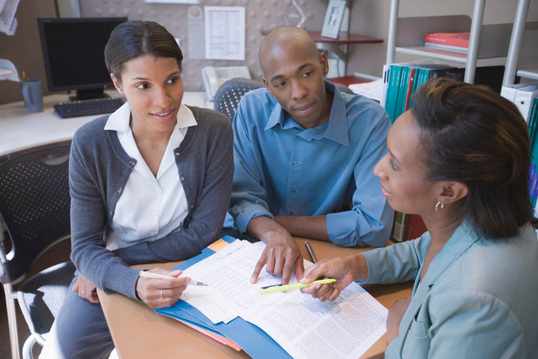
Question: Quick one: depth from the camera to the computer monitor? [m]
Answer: 2.62 meters or so.

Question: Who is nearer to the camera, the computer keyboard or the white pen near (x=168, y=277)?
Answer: The white pen sits closer.

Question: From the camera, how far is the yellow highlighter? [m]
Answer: Depth: 1.25 meters.

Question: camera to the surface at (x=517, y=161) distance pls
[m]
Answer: About 1.04 meters from the camera.

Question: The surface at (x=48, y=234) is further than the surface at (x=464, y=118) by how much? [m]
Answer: Close to 0.85 meters.

